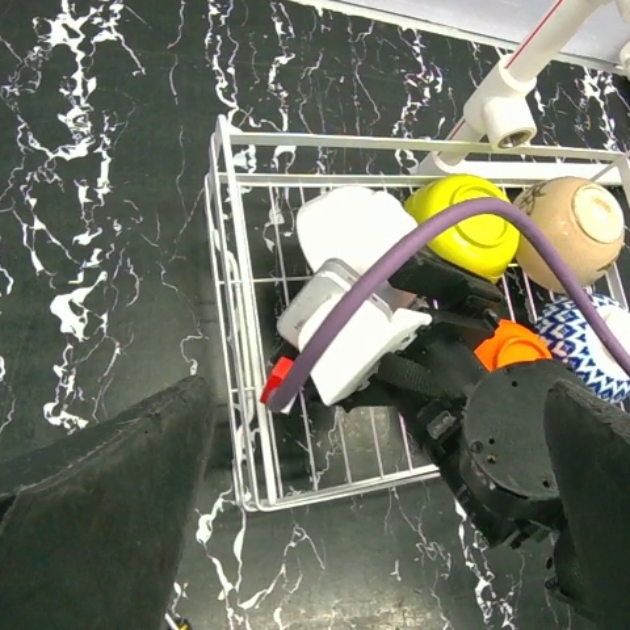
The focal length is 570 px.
<question>Relative to the gripper, is the rack located at <320, 453> on the left? (yes/no)</question>
<answer>yes</answer>
<question>How far ahead of the fingertips, in the direction they point, is the rack located at <320, 453>? Measure in centimetres.</question>
<answer>13.6 centimeters or so.</answer>
